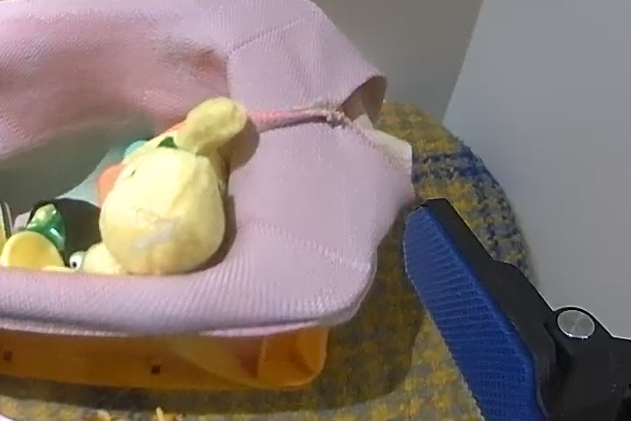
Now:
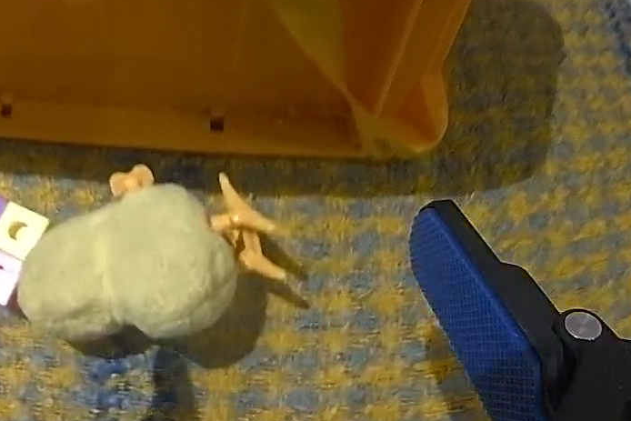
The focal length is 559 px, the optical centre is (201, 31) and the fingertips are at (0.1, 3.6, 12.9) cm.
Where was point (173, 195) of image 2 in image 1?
out of view
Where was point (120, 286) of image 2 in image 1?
out of view
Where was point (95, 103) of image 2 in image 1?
[71, 355]
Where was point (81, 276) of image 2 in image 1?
out of view
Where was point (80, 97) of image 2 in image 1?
[59, 352]
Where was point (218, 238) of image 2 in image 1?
out of view
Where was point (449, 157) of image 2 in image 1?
[326, 383]
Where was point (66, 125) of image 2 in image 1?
[51, 368]
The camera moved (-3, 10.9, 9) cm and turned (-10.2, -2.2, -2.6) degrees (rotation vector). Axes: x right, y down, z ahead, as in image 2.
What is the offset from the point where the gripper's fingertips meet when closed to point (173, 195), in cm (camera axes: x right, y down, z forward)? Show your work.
Same point in image 1: out of view, so can't triangulate
Estimated depth ~ 18.4 cm
Right of the camera = (x - centre x) * depth / focal length = (173 - 201) * 18.4 / 559 = -0.9 cm
Down from the camera = (y - centre y) * depth / focal length = (195 - 31) * 18.4 / 559 = 5.4 cm
From the fingertips = (right, down, depth) - fingertips = (-0.9, 5.4, 18.4) - (0.1, 3.6, 12.9) = (-1.0, 1.8, 5.5) cm
Would the fingertips close on that exact spot? no
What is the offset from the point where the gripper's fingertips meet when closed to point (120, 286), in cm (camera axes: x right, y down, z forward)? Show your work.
Same point in image 1: out of view, so can't triangulate
Estimated depth ~ 16.2 cm
Right of the camera ~ -2.6 cm
Down from the camera ~ 8.1 cm
From the fingertips = (right, down, depth) - fingertips = (-2.6, 8.1, 16.2) - (0.1, 3.6, 12.9) = (-2.7, 4.5, 3.3) cm
Would the fingertips close on that exact spot? no
